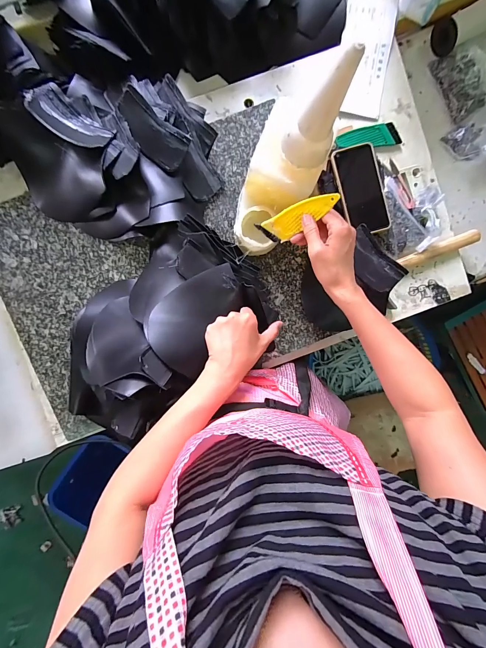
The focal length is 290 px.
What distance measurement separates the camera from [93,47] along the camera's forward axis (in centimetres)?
46.8

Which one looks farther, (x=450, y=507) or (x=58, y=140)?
(x=58, y=140)

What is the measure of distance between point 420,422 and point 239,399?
23.6cm

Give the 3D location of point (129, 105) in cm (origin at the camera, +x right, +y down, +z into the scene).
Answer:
(-18.1, -35.1, 46.8)

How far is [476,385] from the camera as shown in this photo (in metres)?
0.914

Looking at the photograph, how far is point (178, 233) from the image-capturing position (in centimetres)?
48.8

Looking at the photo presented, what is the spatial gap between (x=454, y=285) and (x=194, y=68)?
65.7cm

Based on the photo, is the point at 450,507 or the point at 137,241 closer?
the point at 450,507

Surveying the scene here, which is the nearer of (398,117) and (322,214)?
(322,214)

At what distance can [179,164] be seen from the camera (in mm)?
495

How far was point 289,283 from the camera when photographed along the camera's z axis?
55.6 centimetres

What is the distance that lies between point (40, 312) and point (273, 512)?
0.534 metres

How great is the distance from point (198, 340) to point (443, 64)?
0.716 m

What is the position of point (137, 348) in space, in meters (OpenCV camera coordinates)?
(-0.172, 0.039, 0.475)

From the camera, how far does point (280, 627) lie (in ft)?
0.550

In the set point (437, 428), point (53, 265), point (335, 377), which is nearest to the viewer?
point (437, 428)

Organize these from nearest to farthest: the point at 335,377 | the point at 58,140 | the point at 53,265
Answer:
the point at 58,140
the point at 53,265
the point at 335,377

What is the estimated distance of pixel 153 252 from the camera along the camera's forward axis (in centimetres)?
53.9

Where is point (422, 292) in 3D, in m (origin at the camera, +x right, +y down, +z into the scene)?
(0.360, -0.064, 0.587)

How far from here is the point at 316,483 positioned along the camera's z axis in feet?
0.737

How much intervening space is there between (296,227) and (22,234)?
0.491 metres

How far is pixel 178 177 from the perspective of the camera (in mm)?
504

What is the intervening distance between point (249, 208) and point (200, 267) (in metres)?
0.132
